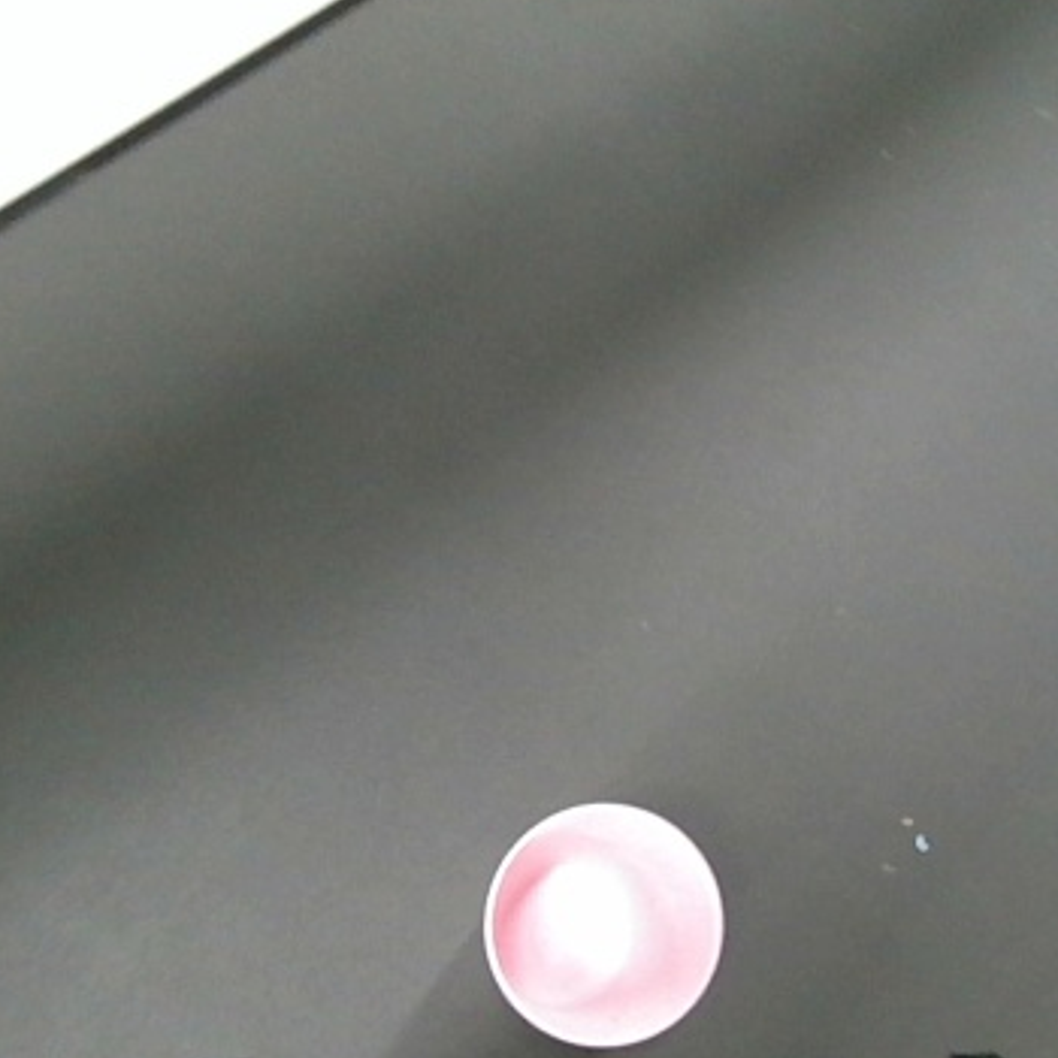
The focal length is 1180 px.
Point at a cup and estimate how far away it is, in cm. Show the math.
Position in the image: (603, 923)
Edge pixels: (603, 805), (603, 1047)
Size in the image = 1047 - 805 = 242 px
Actual size ≈ 7.6 cm
Distance from the camera = focal length · actual size / size in the image = 1180 · 7.6 / 242 = 37.1 cm
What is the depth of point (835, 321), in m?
0.550
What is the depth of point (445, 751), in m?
0.450
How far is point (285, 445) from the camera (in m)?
0.462
